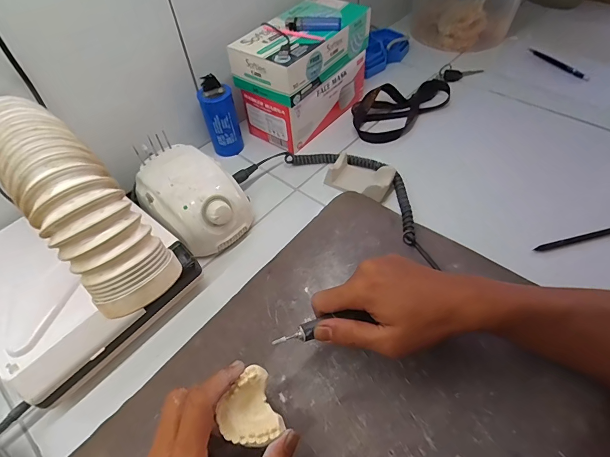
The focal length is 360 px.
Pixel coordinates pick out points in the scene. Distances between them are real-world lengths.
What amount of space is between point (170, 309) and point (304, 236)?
7.15 inches

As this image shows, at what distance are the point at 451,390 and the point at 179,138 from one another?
1.616 ft

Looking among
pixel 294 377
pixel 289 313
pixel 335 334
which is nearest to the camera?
pixel 335 334

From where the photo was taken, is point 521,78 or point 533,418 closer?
point 533,418

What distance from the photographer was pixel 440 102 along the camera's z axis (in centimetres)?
63.1

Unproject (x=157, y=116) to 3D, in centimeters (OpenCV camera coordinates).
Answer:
(-21.6, -16.5, 53.0)

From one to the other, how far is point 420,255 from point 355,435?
0.215m

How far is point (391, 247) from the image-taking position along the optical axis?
0.451 meters

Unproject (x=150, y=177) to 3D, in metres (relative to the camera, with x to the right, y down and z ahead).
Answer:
(-0.191, -0.064, 0.448)

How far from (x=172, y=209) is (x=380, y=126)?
1.211 feet

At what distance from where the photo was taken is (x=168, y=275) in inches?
10.27

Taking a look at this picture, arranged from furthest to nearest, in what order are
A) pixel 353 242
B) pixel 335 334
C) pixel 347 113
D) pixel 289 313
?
pixel 347 113
pixel 353 242
pixel 289 313
pixel 335 334

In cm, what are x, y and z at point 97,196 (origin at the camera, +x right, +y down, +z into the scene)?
(-13.4, -2.1, 23.3)

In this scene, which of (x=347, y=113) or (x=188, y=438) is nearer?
(x=188, y=438)

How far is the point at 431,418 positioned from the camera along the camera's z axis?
0.332 meters

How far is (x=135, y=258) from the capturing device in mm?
246

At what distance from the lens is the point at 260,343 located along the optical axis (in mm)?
385

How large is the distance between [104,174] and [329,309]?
0.218 metres

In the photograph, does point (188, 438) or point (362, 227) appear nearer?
point (188, 438)

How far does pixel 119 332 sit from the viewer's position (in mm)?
360

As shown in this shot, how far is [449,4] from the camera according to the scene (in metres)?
0.738

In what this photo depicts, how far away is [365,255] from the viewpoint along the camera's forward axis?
44.5cm
